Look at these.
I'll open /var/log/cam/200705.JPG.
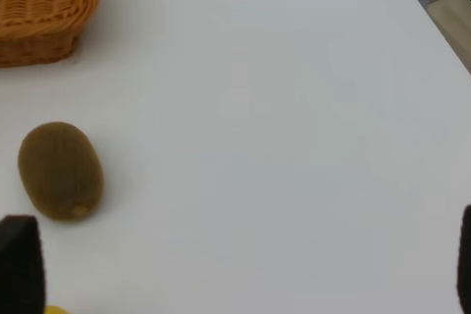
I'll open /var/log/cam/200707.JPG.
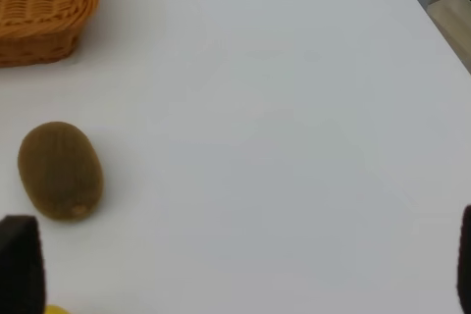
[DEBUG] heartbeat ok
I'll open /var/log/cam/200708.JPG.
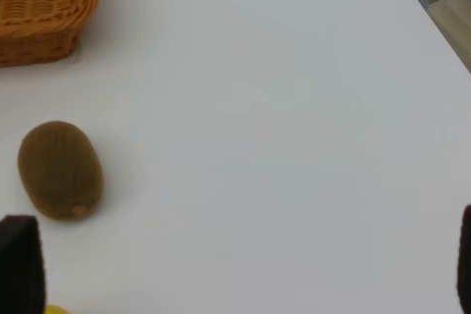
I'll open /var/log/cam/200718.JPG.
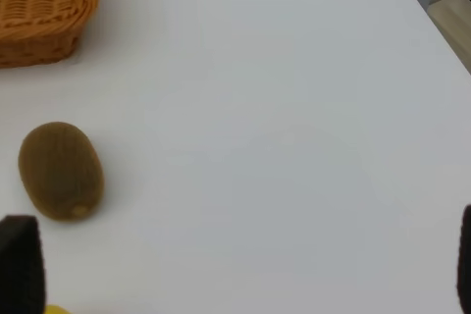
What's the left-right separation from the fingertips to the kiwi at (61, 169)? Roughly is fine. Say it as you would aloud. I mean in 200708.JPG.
one hundred eight millimetres left
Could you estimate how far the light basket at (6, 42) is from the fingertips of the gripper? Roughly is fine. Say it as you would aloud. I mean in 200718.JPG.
four hundred seven millimetres
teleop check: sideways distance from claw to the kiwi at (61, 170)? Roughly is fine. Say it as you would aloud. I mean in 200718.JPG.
one hundred eight millimetres left
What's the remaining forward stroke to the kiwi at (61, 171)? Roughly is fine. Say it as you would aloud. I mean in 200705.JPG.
two hundred forty-six millimetres
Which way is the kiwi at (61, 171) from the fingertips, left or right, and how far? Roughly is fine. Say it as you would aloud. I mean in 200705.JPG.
one hundred eight millimetres left
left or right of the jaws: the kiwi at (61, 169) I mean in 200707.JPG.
left
